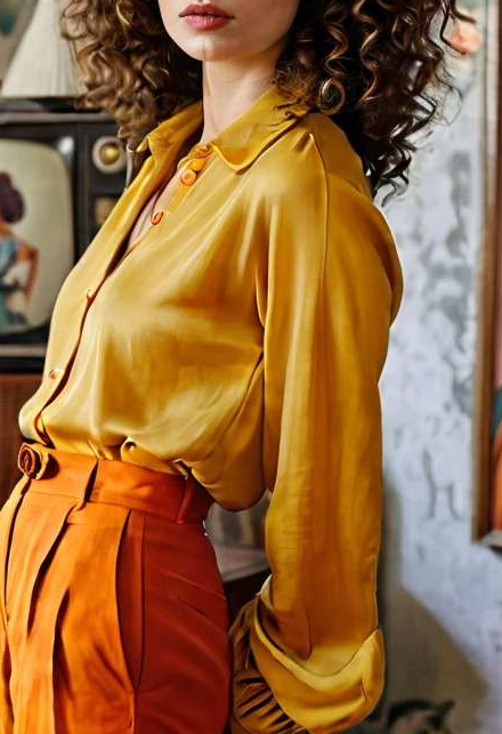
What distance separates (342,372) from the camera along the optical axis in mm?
1121

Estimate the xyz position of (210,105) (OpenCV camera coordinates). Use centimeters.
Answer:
(-4, -24, 128)

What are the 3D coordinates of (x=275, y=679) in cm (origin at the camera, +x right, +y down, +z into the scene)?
(2, 25, 116)

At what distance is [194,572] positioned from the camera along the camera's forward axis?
3.99 ft

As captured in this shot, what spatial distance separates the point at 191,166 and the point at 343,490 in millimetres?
326

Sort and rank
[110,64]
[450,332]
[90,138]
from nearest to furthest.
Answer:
1. [110,64]
2. [90,138]
3. [450,332]

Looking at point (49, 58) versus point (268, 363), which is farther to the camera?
point (49, 58)

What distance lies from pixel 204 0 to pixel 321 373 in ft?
1.08

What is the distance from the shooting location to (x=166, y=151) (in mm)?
1339

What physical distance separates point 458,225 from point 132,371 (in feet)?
3.76

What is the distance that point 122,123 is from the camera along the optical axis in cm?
144

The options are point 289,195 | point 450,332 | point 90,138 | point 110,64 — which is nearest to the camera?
point 289,195

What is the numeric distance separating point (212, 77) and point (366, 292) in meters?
0.27

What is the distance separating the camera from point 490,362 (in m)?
2.21

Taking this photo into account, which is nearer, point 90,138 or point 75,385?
point 75,385

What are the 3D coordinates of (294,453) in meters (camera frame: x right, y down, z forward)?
(0.03, 0.07, 1.12)

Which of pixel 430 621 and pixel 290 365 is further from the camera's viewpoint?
pixel 430 621

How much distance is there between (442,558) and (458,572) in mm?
32

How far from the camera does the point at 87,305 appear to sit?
1255 millimetres

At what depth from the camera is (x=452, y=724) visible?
2310 millimetres

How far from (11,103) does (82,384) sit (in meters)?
0.88

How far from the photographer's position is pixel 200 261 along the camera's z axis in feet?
3.78

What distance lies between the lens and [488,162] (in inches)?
85.5
